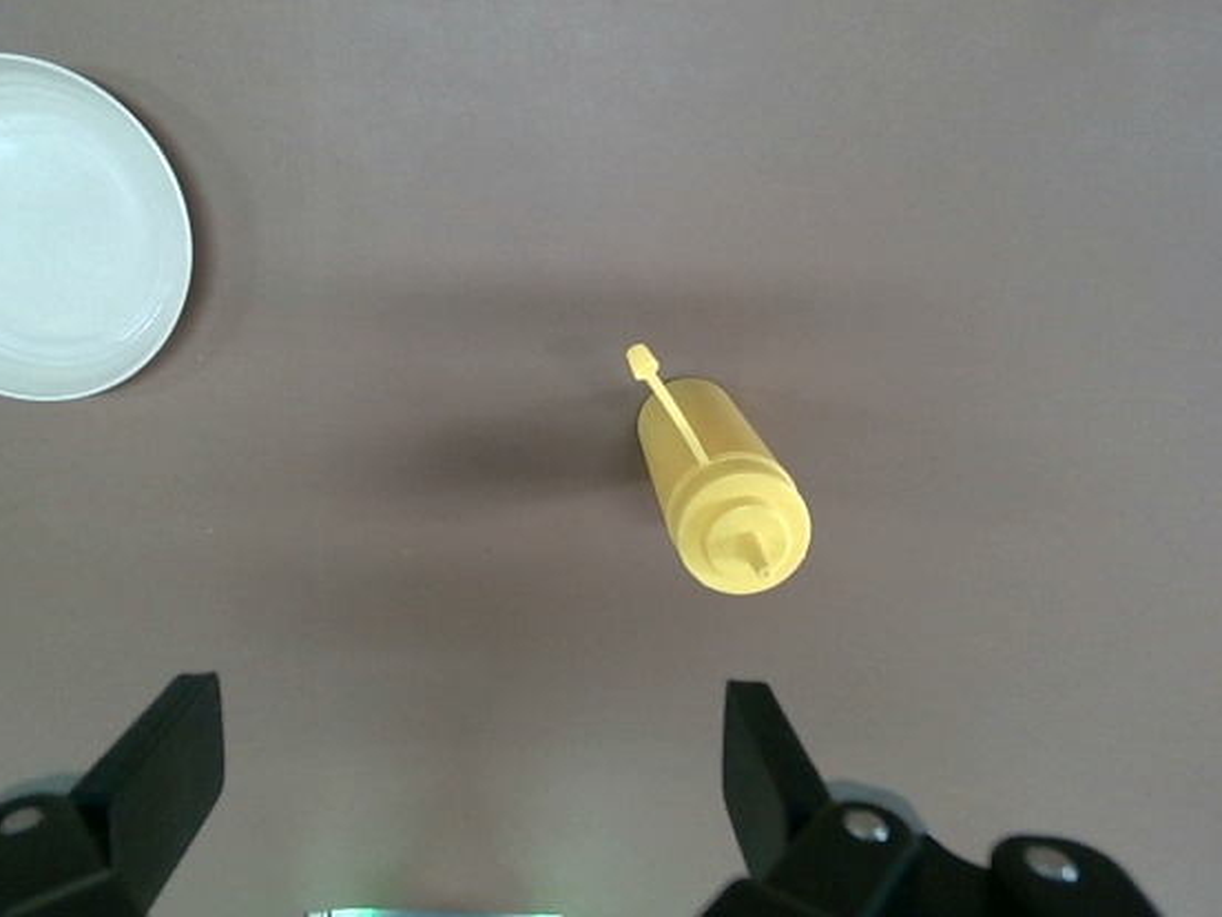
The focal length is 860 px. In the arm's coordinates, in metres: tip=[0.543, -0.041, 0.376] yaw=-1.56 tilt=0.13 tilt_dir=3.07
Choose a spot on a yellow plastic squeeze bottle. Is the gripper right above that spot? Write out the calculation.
Yellow plastic squeeze bottle: at (736, 512)
Spot straight below the gripper: (519, 338)
Offset right in the picture ≈ 0.099 m
Offset up in the picture ≈ -0.048 m
Picture right, in the arm's axes = (cos(yaw), sin(yaw)) = (cos(-1.56), sin(-1.56)) = (0.011, -1.000)
Picture up, in the arm's axes = (-sin(yaw), cos(yaw)) = (1.000, 0.011)
Move = offset right × picture right + offset up × picture up = 0.099 × (0.011, -1.000) + (-0.048) × (1.000, 0.011) = (-0.047, -0.100) m
Goal = tip + move = (0.543, -0.041) + (-0.047, -0.100) = (0.496, -0.141) m
Length of the move = √((-0.047)² + (-0.100)²) = 0.110 m
Lined up (within 0.02 m)? 0.110 ≥ 0.02, so no
